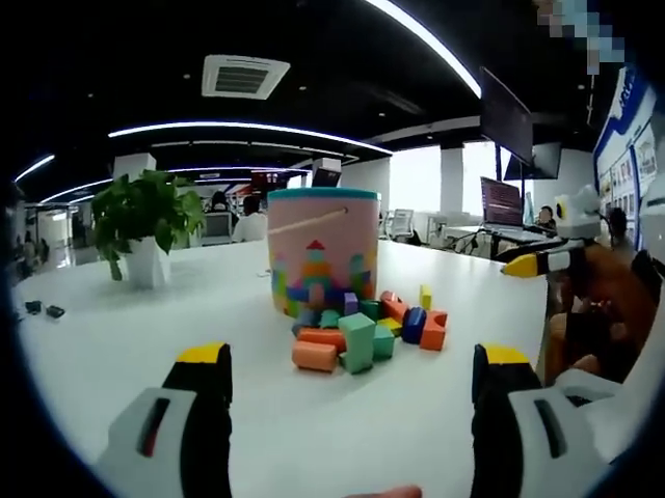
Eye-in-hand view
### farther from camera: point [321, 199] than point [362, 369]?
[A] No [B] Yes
B

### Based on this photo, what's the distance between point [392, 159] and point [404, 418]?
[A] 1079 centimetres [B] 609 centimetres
B

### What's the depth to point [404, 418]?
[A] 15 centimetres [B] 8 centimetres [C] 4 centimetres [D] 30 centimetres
A

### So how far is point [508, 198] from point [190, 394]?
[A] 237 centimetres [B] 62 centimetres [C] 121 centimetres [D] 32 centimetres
C

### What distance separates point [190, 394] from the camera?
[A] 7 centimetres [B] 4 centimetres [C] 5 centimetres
C

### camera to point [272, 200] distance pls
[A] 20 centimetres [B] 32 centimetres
B

